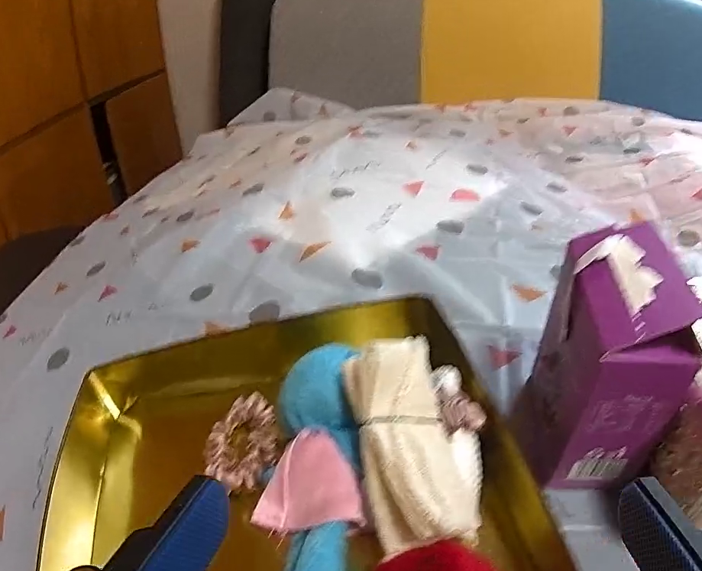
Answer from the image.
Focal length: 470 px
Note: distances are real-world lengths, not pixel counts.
Prompt: how far apart pixel <354, 521> and pixel <438, 294>
Response: The distance separating pixel <354, 521> and pixel <438, 294> is roughly 24.6 cm.

Prompt: Guess how far pixel <354, 521> is from the lens.
Response: In this image, the depth of pixel <354, 521> is roughly 21.7 cm.

Prompt: Say which is more distant from the camera: pixel <80, 270> or pixel <438, 294>.
Response: Seen from the camera, of pixel <80, 270> and pixel <438, 294> the further one is pixel <80, 270>.

Prompt: Guess how far pixel <652, 43> is from the lens.
Response: The photo places pixel <652, 43> at a depth of 75.1 cm.

